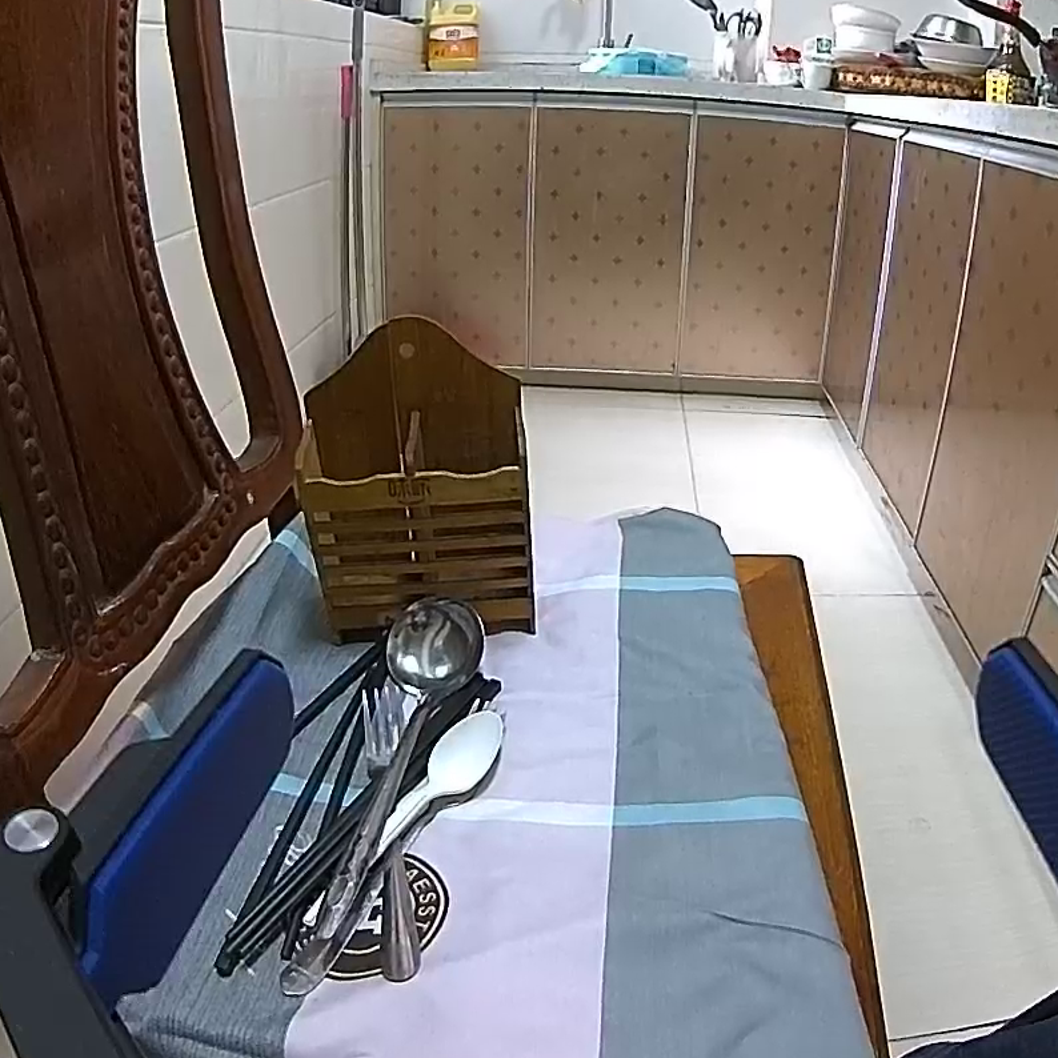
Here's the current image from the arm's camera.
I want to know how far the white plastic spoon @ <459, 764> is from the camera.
Its depth is about 41 cm.

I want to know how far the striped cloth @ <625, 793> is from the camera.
Its depth is about 40 cm.

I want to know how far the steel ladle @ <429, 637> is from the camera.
Its depth is about 48 cm.

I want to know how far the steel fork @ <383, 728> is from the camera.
Its depth is about 44 cm.

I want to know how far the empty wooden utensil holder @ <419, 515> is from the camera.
Its depth is about 48 cm.

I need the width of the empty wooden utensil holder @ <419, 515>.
14 cm wide.

